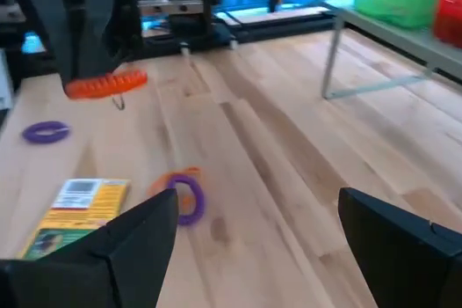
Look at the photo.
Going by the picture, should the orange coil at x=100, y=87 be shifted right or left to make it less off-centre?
right
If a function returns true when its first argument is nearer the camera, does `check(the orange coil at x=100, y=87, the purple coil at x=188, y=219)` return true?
yes
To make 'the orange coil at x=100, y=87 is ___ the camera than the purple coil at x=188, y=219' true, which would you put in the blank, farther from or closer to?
closer to
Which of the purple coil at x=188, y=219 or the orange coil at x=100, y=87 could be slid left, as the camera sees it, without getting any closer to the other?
the orange coil
